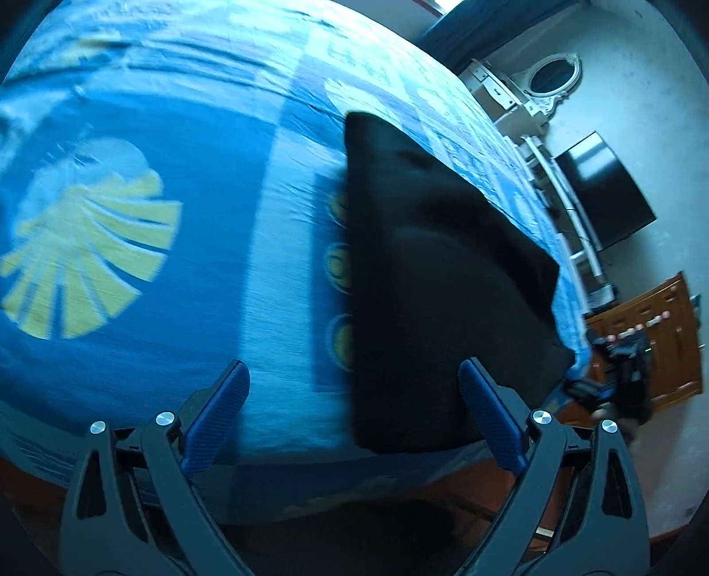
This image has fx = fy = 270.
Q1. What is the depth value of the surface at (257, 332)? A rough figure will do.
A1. It's 13 cm away.

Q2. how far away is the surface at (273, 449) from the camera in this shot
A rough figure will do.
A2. Estimated at 11 cm.

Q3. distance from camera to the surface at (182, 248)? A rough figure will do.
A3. It's roughly 12 cm from the lens.

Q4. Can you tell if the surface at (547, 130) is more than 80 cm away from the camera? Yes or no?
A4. Yes

